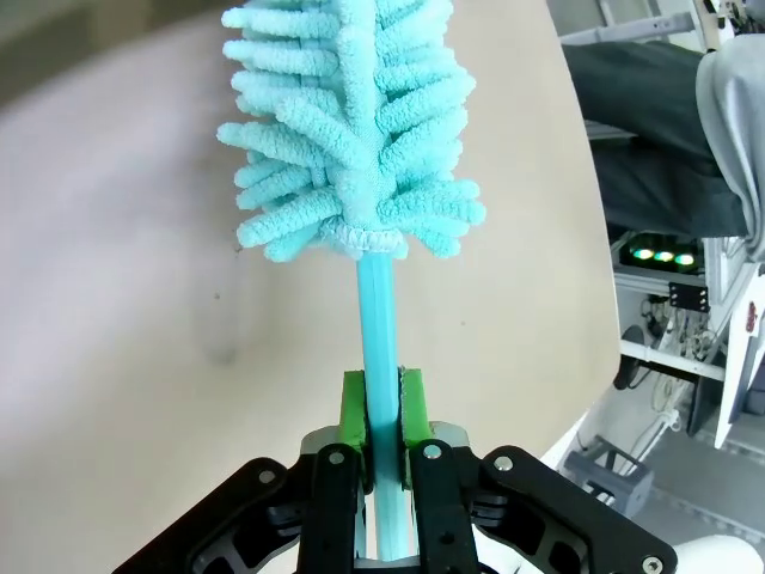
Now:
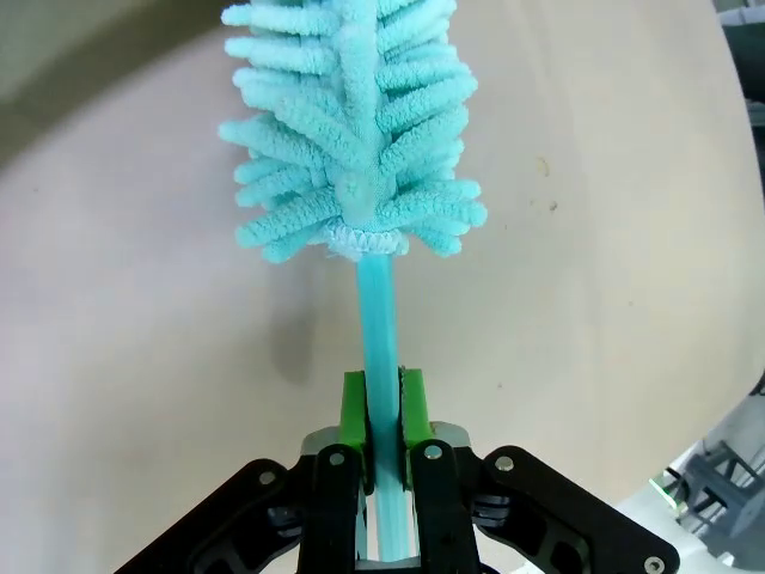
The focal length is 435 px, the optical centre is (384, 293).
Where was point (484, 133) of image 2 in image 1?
hidden
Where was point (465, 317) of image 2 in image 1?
[302, 346]
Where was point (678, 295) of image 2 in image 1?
[516, 308]
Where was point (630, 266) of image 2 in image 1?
[463, 285]
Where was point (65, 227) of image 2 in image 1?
out of view
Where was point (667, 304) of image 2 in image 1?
[505, 317]
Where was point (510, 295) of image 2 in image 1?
[344, 323]
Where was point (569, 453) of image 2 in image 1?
hidden
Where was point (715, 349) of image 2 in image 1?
[562, 354]
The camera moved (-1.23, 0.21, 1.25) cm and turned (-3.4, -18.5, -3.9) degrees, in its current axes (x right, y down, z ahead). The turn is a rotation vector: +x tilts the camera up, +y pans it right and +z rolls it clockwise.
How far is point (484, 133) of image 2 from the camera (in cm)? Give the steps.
Match in image 1: hidden, so can't triangulate
Depth: about 20.1 cm
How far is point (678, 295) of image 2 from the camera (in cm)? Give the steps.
Match in image 1: (516, 308)
Lens distortion: too large to triangulate
Depth: about 25.4 cm
